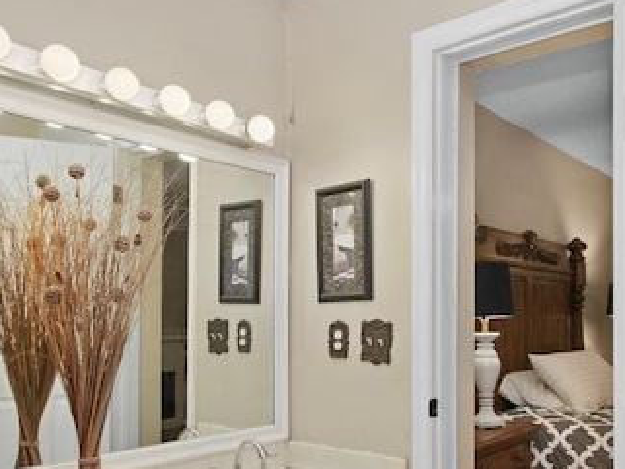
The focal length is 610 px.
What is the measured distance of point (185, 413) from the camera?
2.04 meters

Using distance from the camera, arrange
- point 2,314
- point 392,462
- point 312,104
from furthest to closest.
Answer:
point 312,104 → point 392,462 → point 2,314

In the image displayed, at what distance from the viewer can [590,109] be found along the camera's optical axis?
367 cm

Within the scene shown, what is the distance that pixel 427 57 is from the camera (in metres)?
2.00

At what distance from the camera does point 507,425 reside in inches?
109

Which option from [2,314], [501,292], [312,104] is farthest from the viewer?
[501,292]

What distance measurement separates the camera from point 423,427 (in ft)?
6.17

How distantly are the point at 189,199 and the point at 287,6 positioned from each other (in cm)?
89

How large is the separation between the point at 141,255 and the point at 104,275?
0.21 meters

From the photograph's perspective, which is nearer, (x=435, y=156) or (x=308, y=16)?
(x=435, y=156)

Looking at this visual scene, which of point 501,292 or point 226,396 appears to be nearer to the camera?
point 226,396

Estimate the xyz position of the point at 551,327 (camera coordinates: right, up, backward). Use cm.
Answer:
(171, -66, -412)

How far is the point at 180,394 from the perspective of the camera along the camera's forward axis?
2038 millimetres

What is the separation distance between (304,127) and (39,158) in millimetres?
933

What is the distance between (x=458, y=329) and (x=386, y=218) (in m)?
0.46

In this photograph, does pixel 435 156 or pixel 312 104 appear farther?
pixel 312 104

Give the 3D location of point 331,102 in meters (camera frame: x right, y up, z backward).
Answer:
(0.08, 0.48, -2.28)

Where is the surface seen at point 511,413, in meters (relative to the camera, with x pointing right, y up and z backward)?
(1.07, -0.96, -3.11)

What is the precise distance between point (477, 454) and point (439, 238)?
1040mm

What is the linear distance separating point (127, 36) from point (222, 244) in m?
0.71

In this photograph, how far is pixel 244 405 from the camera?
219 cm

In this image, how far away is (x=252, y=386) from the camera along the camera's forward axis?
7.28ft

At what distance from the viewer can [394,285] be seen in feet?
6.64
